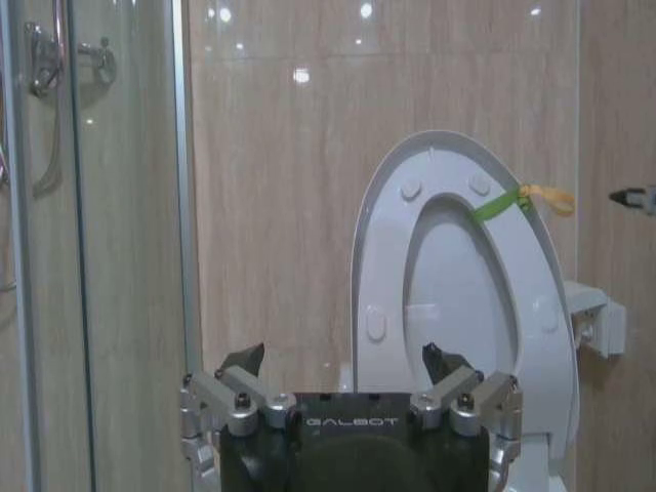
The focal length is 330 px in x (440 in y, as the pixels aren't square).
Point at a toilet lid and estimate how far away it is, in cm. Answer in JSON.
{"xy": [456, 282], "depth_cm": 66.0}
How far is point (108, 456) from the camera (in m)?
0.63
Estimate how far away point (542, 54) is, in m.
0.93
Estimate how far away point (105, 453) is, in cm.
62.1
